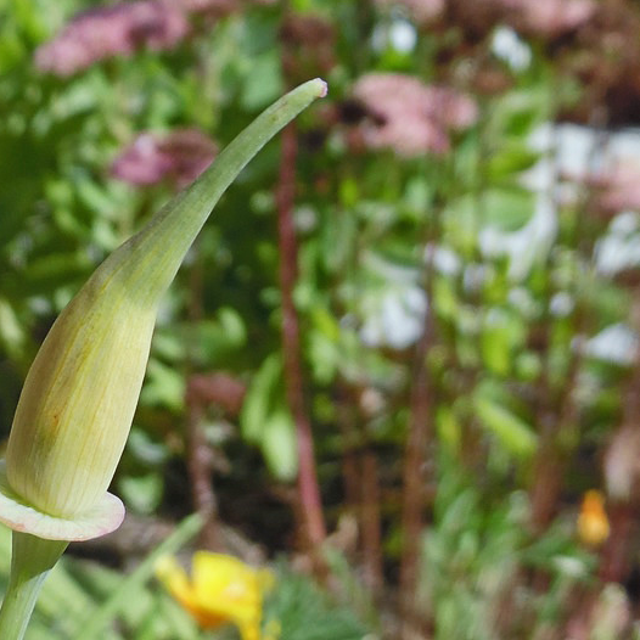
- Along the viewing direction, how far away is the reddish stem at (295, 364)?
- 1024 millimeters
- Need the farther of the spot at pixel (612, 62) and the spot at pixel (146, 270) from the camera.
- The spot at pixel (612, 62)
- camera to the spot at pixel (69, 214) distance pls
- 1163 millimeters
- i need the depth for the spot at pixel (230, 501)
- 1272 millimeters
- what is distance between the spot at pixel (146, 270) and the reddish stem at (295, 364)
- 602 millimeters
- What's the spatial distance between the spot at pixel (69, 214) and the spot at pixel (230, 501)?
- 214 millimeters
